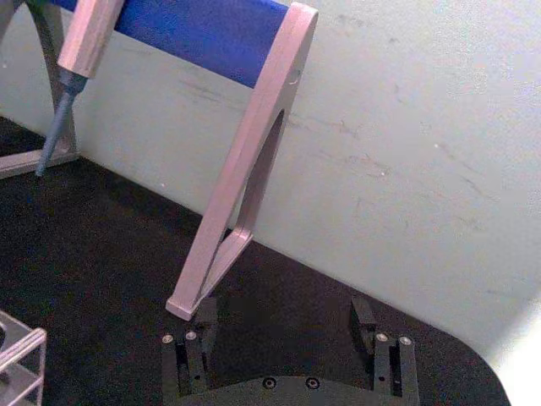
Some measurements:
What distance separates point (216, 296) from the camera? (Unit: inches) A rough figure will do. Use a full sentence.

From the viewpoint of this photo, point (216, 296) is 13 inches away.

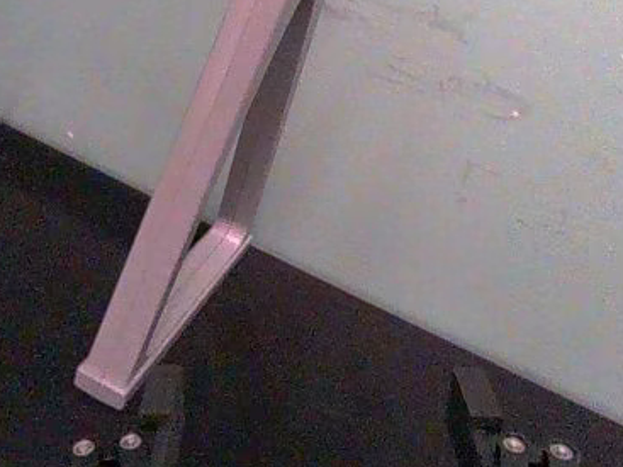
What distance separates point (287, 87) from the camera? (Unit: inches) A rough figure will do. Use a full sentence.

From the viewpoint of this photo, point (287, 87) is 13 inches away.

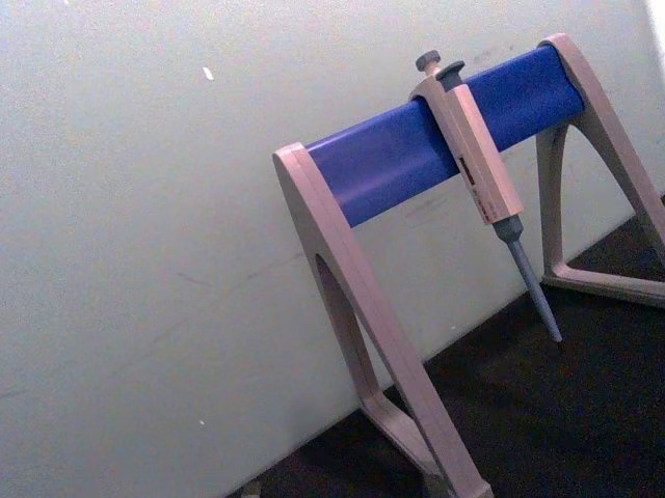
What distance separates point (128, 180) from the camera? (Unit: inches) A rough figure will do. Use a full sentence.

From the viewpoint of this photo, point (128, 180) is 14 inches away.

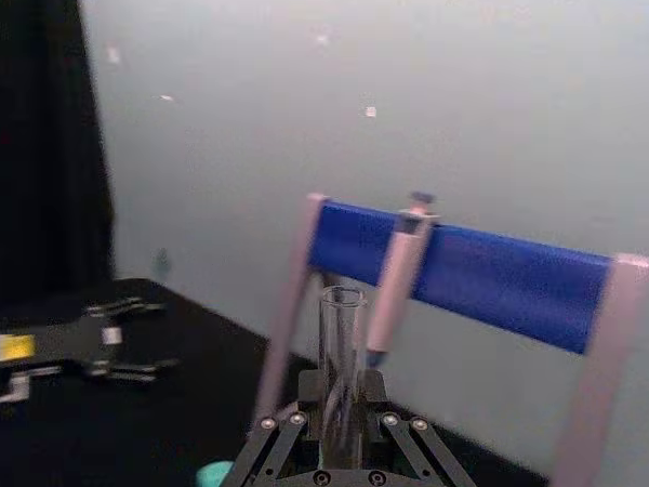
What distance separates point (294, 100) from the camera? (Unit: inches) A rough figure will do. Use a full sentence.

From the viewpoint of this photo, point (294, 100) is 23 inches away.

